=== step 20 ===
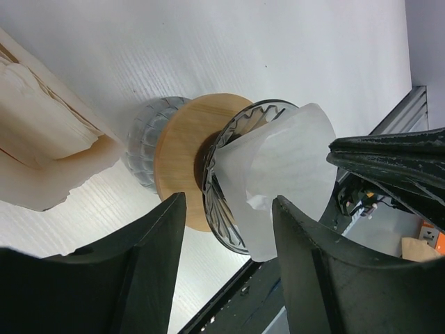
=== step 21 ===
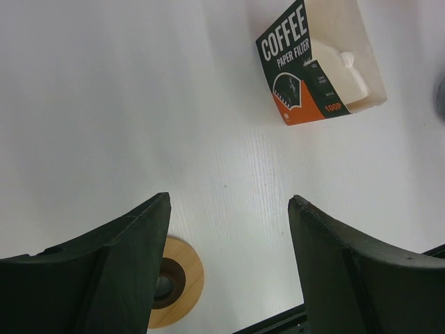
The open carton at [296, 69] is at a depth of 12.4 inches.
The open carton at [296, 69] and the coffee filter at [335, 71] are 1.8 inches apart.
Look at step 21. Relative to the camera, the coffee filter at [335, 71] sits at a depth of 12.3 inches.
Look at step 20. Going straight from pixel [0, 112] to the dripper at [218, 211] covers 5.8 inches.
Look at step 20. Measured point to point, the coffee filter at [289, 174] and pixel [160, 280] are 4.0 inches apart.
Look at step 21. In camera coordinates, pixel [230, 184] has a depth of 15.1 inches.
